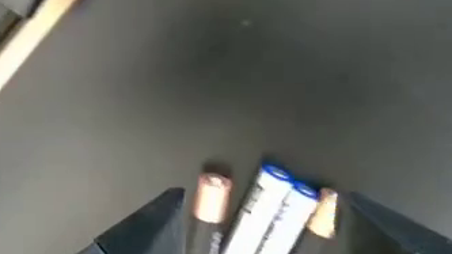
Tell me how much farther the gripper must advance to line up with the silvery-white battery seen at [270, 186]. Reply in plain English.
In the gripper's forward direction, the gap from the tips to the silvery-white battery seen at [270, 186] measures 32 mm.
Which way, and how far, should the hand shift sideways to be centered on the dark copper-tipped battery seen at [213, 185]? Reply in plain English.
To line the gripper up with the dark copper-tipped battery seen at [213, 185], it needs to move 13 mm to the left.
Left/right offset of the silvery-white battery seen at [270, 186] with respect to the end effector? Reply in plain English.
With respect to the gripper tips, the lateral displacement of the silvery-white battery seen at [270, 186] is 5 mm to the right.
Along the line the hand is pointing, how far ahead of the fingertips does the dark copper-tipped battery seen at [213, 185] lie? Reply in plain English.
Projected onto the approach axis, the distance from the fingertips to the dark copper-tipped battery seen at [213, 185] comes to 33 mm.
